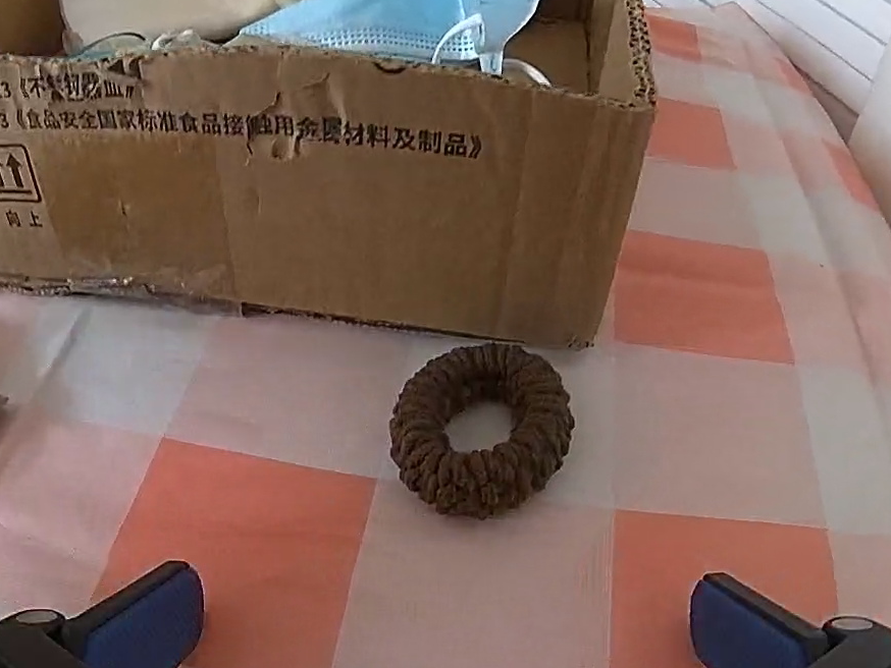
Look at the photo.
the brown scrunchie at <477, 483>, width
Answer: 1.7 inches
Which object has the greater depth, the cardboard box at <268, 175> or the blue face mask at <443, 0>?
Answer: The blue face mask
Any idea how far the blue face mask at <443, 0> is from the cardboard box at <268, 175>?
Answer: 5.9 inches
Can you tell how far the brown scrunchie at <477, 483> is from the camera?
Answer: 6.5 inches
